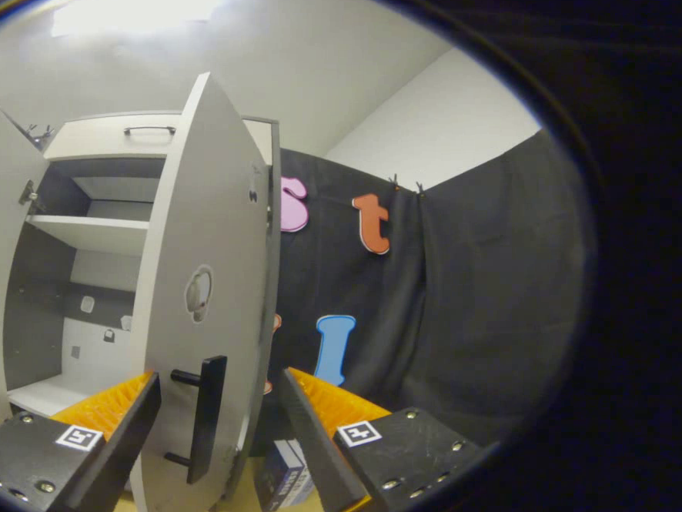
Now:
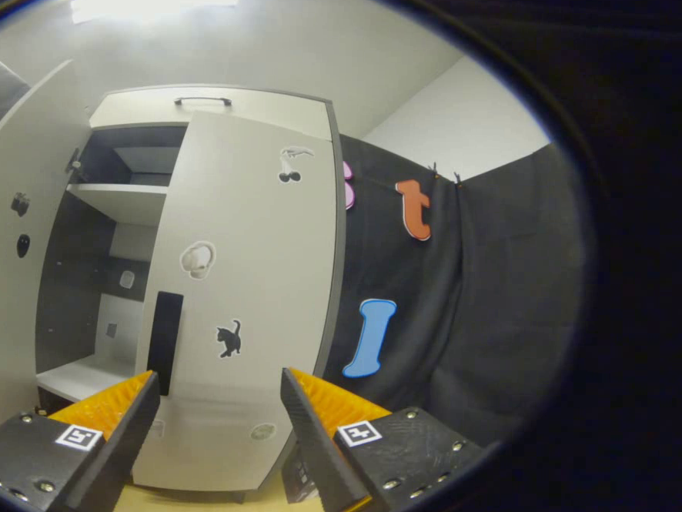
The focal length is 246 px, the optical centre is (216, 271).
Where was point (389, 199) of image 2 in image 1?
[345, 215]
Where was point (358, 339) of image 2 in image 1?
[317, 355]
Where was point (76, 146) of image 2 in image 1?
[29, 179]
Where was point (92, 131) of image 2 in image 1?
[49, 162]
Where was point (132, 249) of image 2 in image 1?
[90, 275]
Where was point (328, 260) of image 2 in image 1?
[261, 285]
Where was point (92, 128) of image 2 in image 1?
[48, 160]
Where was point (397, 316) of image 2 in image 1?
[358, 330]
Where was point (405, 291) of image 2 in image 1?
[364, 305]
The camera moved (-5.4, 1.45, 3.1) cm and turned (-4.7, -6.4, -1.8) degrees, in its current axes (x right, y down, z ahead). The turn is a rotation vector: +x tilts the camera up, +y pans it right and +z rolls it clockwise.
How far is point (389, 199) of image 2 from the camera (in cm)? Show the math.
In image 1: (345, 215)
Lens distortion: too large to triangulate
Depth by eye ~ 72.4 cm
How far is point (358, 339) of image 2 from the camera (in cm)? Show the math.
In image 1: (317, 355)
Lens distortion: too large to triangulate
Depth by eye ~ 74.7 cm
